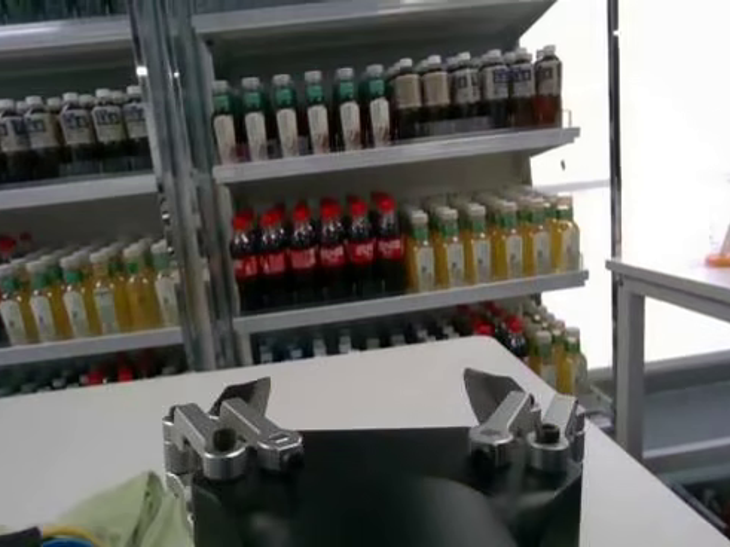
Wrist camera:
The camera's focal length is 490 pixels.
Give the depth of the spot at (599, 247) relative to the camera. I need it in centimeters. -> 169.0
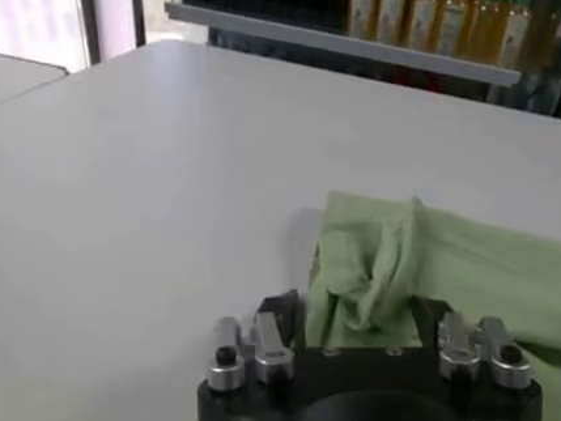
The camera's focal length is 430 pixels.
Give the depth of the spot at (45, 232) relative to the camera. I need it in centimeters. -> 28.7
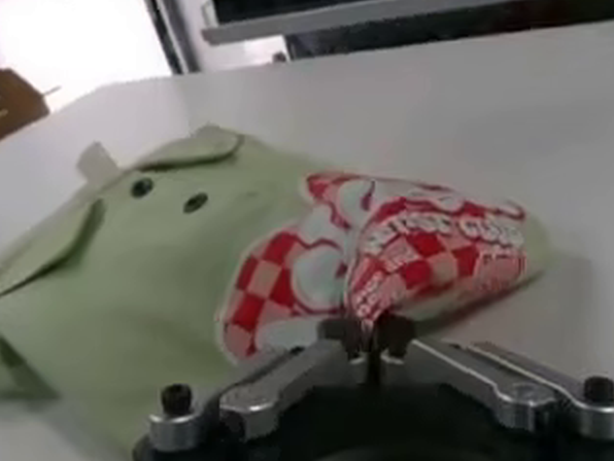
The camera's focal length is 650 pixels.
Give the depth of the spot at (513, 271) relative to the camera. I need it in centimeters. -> 26.0
